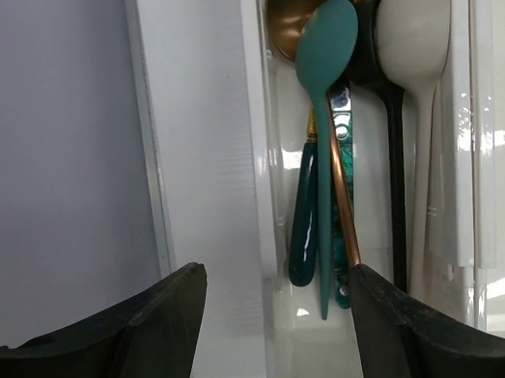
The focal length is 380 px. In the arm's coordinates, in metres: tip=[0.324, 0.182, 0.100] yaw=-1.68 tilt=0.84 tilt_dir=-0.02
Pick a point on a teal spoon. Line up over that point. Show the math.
Teal spoon: at (325, 48)
Spot straight below the gripper: (286, 256)
Error right in the image ≈ 0.020 m
Error up in the image ≈ 0.100 m
Image right, in the arm's axes = (cos(yaw), sin(yaw)) = (cos(-1.68), sin(-1.68)) = (-0.109, -0.994)
Image up, in the arm's axes = (-sin(yaw), cos(yaw)) = (0.994, -0.109)
Move = error right * image right + error up * image up = 0.020 * (-0.109, -0.994) + 0.100 * (0.994, -0.109) = (0.097, -0.031) m
New position = tip + move = (0.324, 0.182) + (0.097, -0.031) = (0.421, 0.151) m
Distance to move = sqrt(0.097^2 + (-0.031)^2) = 0.102 m
Lined up already (within 0.02 m)? 0.102 >= 0.02, so no
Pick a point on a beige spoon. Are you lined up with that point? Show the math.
Beige spoon: at (414, 29)
Spot straight below the gripper: (286, 256)
Error right in the image ≈ 0.058 m
Error up in the image ≈ 0.101 m
Image right, in the arm's axes = (cos(yaw), sin(yaw)) = (cos(-1.68), sin(-1.68)) = (-0.109, -0.994)
Image up, in the arm's axes = (-sin(yaw), cos(yaw)) = (0.994, -0.109)
Move = error right * image right + error up * image up = 0.058 * (-0.109, -0.994) + 0.101 * (0.994, -0.109) = (0.094, -0.069) m
New position = tip + move = (0.324, 0.182) + (0.094, -0.069) = (0.418, 0.113) m
Distance to move = sqrt(0.094^2 + (-0.069)^2) = 0.117 m
Lined up (within 0.02 m)? 0.117 >= 0.02, so no
